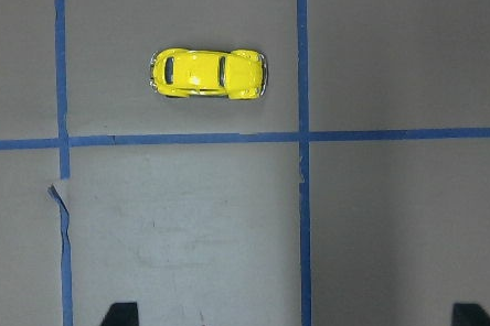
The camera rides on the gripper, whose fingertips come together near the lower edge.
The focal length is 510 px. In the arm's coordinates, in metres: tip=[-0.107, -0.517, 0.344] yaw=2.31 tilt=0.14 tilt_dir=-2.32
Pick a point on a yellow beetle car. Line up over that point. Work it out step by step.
Yellow beetle car: pixel (180, 72)
Spot straight below the gripper: (271, 197)
Offset right in the image ≈ -0.083 m
Offset up in the image ≈ 0.121 m
Image right, in the arm's axes = (cos(yaw), sin(yaw)) = (cos(2.31), sin(2.31)) = (-0.674, 0.739)
Image up, in the arm's axes = (-sin(yaw), cos(yaw)) = (-0.739, -0.674)
Move = offset right × image right + offset up × image up = -0.083 × (-0.674, 0.739) + 0.121 × (-0.739, -0.674) = (-0.033, -0.143) m
Goal = tip + move = (-0.107, -0.517) + (-0.033, -0.143) = (-0.140, -0.660) m
Length of the move = √((-0.033)² + (-0.143)²) = 0.147 m
Already lined up (within 0.02 m)? 0.147 ≥ 0.02, so no
